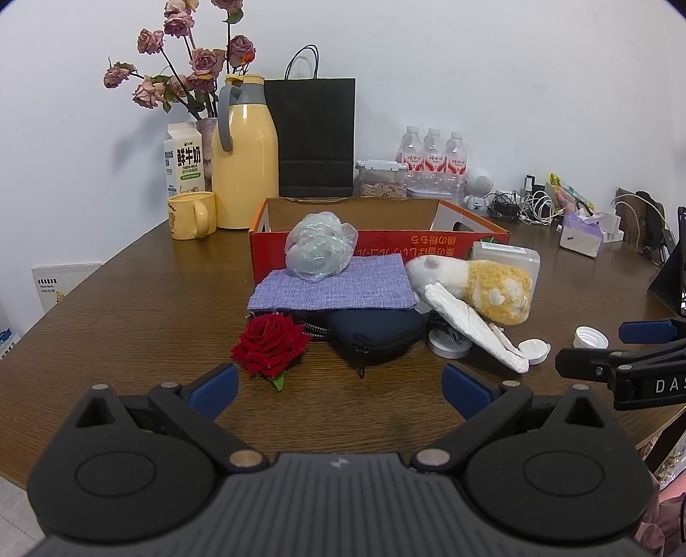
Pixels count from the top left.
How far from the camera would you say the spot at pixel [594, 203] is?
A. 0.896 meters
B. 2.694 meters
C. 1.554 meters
A

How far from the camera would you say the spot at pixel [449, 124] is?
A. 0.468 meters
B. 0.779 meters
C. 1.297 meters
B

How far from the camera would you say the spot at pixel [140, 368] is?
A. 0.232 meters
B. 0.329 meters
A

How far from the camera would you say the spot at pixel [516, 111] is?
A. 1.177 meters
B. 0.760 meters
B

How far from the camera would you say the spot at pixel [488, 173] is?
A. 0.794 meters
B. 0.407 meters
A

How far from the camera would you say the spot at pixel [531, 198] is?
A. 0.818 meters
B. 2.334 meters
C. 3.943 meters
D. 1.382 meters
A

